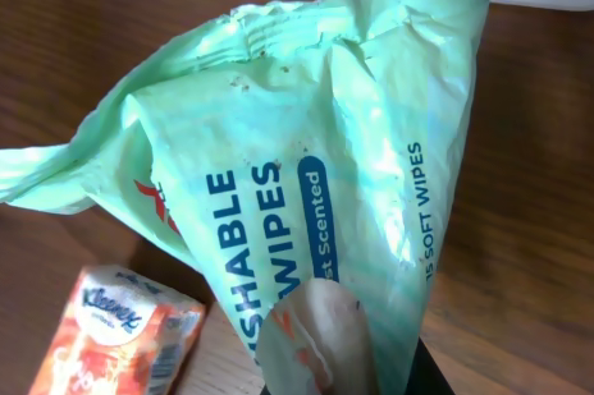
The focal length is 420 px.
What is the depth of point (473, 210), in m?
0.186
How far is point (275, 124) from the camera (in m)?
0.064
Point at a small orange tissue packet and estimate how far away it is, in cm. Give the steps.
Location: (131, 321)
Opposite edges: (55, 337), (168, 388)
Apparent span = √((168 - 55)² + (388 - 337)²) = 124 px
Actual span ≈ 5.3 cm
Depth = focal length × actual span / apparent span = 420 × 5.3 / 124 = 18.0 cm
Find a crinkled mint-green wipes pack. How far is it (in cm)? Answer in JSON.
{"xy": [266, 148], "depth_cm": 6.3}
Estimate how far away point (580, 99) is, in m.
0.184
